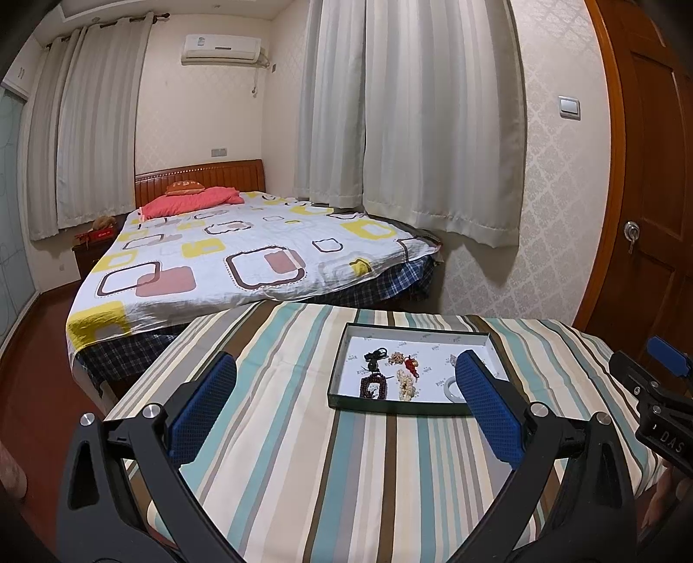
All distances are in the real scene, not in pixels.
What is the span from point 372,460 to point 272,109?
2.888 m

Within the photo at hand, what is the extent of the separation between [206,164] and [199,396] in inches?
110.11

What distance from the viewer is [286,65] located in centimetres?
188.9

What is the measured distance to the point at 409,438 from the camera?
340mm

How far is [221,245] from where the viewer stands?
97.8 centimetres

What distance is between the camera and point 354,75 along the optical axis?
1173mm

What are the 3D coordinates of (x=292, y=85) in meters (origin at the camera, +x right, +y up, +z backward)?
(-0.488, 1.742, -1.901)

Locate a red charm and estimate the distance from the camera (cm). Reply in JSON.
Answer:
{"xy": [410, 366], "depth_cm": 48.2}

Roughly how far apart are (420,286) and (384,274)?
0.306 m

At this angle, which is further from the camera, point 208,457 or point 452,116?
point 452,116

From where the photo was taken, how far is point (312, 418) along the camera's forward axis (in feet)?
1.223

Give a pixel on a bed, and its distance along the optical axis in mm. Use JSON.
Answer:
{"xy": [243, 256], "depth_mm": 881}

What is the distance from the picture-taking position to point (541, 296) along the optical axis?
86.7cm

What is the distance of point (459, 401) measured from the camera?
0.398 meters

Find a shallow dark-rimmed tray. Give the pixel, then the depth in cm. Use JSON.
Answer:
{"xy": [390, 409], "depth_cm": 38.0}

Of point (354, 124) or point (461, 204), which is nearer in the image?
point (461, 204)

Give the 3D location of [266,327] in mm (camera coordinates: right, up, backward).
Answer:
(-188, -112, -596)

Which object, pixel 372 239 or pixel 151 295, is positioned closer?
pixel 151 295

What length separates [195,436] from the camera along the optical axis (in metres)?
0.069

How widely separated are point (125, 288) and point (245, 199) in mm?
1828

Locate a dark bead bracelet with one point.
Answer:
(372, 386)
